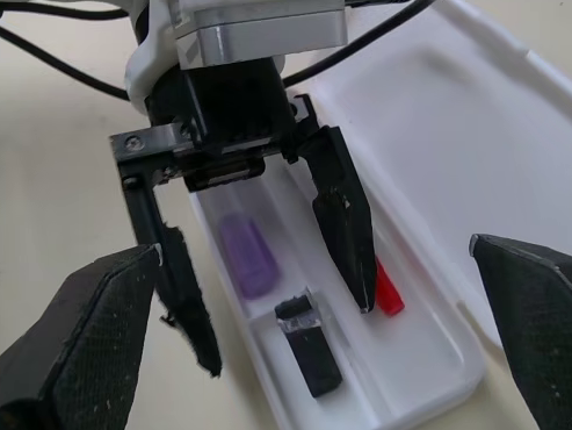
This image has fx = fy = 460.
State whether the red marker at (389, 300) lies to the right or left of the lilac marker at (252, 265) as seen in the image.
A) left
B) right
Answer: B
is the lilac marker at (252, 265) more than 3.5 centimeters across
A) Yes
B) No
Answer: B
